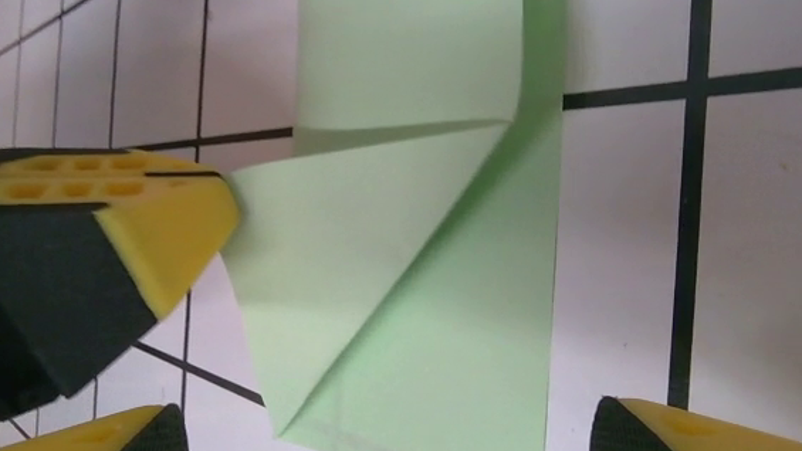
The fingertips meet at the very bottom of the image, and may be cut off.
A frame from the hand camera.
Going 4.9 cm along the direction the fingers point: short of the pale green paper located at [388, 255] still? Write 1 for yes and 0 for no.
1
